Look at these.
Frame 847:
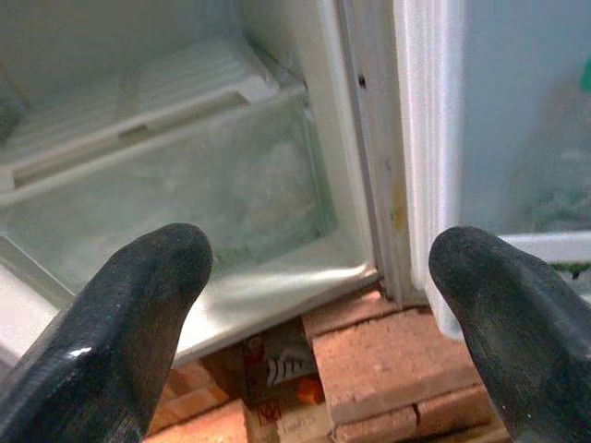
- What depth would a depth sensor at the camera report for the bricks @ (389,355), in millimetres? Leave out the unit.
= 453
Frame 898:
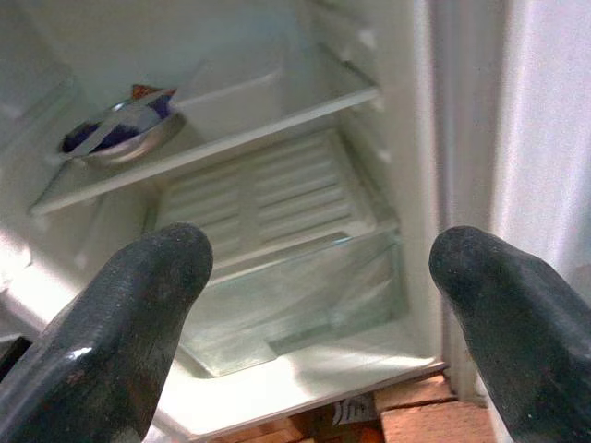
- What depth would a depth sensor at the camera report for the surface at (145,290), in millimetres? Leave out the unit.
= 67
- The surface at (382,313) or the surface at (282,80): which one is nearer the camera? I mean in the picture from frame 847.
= surface at (282,80)
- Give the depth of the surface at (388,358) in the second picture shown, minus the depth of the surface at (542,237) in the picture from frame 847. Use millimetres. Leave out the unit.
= 320
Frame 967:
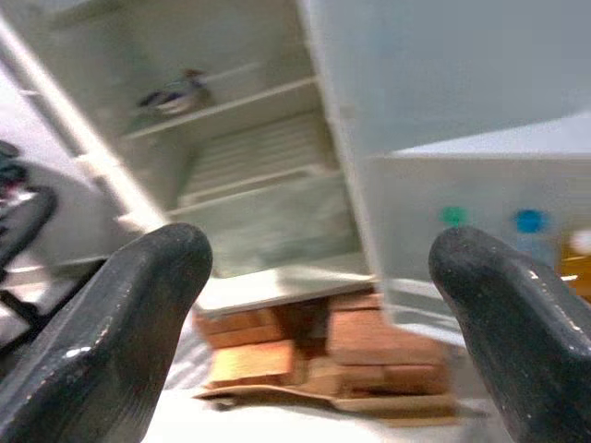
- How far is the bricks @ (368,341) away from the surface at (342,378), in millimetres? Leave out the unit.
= 130
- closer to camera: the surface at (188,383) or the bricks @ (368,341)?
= bricks @ (368,341)
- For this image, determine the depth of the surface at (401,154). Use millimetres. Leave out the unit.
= 426
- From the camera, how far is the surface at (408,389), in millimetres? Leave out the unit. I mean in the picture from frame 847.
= 438
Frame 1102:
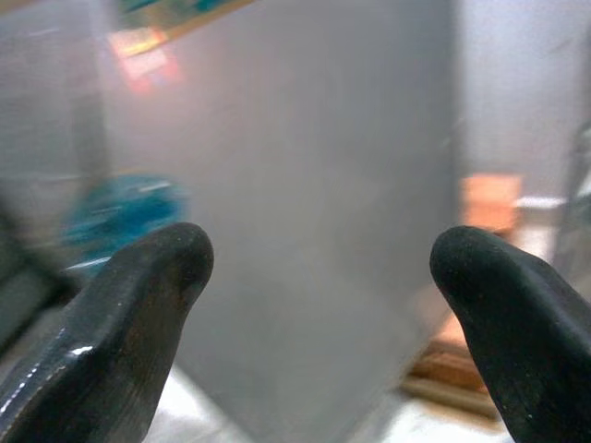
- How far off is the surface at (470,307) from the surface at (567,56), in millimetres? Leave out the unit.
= 982
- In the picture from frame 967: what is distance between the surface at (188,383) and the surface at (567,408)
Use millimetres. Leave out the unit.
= 1095
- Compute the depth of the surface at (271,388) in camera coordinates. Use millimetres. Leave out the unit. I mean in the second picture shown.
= 611
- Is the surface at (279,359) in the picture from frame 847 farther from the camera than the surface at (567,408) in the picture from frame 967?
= Yep.
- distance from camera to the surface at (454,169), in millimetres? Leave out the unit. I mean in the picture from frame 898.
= 289
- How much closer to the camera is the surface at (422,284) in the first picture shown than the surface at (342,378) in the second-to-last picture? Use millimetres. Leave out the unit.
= 418
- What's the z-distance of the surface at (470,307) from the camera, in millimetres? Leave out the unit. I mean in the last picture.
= 86
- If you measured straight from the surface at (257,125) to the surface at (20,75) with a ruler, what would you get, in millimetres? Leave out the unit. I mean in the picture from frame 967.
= 496
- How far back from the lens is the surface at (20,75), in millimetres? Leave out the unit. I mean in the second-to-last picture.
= 536
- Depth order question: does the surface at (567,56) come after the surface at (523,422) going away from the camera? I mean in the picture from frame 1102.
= Yep.
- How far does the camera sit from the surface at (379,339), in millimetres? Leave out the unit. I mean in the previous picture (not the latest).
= 746
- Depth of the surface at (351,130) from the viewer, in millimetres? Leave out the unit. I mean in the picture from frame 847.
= 347
